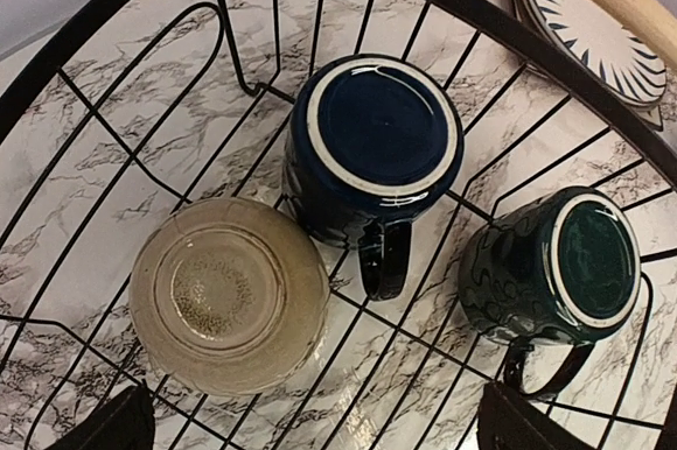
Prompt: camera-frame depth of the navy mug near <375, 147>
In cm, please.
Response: 16.9cm.

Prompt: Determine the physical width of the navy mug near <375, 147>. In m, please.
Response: 0.071m.

